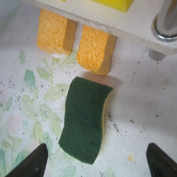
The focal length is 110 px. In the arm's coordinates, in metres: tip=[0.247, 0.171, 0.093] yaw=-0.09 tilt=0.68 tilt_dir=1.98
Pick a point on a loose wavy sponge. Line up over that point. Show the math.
Loose wavy sponge: pixel (85, 118)
Spot straight below the gripper: (116, 126)
Offset right in the picture ≈ -0.042 m
Offset up in the picture ≈ 0.013 m
Picture right, in the arm's axes = (cos(yaw), sin(yaw)) = (cos(-0.09), sin(-0.09)) = (0.996, -0.090)
Picture up, in the arm's axes = (-sin(yaw), cos(yaw)) = (0.090, 0.996)
Move = offset right * picture right + offset up * picture up = -0.042 * (0.996, -0.090) + 0.013 * (0.090, 0.996) = (-0.041, 0.017) m
Target = tip + move = (0.247, 0.171) + (-0.041, 0.017) = (0.206, 0.188) m
Distance to move = sqrt((-0.041)^2 + 0.017^2) = 0.044 m
Lined up to begin with (within 0.02 m)? 0.044 >= 0.02, so no
